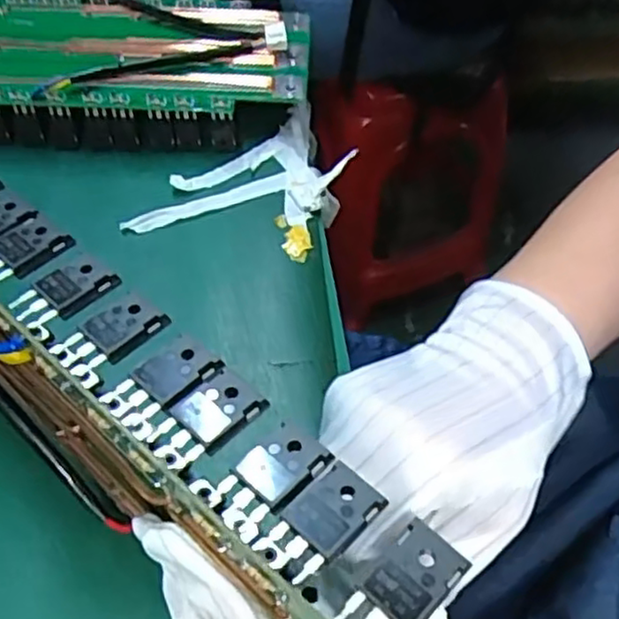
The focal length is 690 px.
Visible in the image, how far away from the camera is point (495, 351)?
0.886 ft

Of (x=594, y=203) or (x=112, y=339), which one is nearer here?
(x=112, y=339)

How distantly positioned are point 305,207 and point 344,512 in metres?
0.282

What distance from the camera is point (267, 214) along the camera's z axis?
0.417m

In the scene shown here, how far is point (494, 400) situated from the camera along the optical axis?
0.829ft

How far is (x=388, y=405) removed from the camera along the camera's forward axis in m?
0.249

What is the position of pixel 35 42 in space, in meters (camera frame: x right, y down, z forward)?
(-0.182, -0.177, 0.471)

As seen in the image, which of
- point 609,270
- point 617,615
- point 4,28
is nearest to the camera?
point 609,270

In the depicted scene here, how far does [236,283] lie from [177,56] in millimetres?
171

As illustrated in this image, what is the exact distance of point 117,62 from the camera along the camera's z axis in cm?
45.6

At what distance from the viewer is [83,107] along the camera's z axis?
17.05 inches

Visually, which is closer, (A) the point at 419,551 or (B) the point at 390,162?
(A) the point at 419,551

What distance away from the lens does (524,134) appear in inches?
58.84

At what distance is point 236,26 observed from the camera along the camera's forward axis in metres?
0.491

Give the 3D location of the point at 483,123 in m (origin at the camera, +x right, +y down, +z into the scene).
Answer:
(0.260, -0.277, 1.060)

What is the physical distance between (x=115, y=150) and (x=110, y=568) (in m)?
0.272

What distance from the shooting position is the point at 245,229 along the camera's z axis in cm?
41.1

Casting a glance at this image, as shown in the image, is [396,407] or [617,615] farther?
[617,615]

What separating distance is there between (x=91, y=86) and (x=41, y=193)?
74 millimetres

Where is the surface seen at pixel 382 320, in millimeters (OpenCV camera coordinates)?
(126, 20, 1197)

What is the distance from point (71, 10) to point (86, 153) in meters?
0.131

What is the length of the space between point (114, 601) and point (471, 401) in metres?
0.163

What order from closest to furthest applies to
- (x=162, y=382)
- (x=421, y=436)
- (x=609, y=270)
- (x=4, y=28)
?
1. (x=162, y=382)
2. (x=421, y=436)
3. (x=609, y=270)
4. (x=4, y=28)
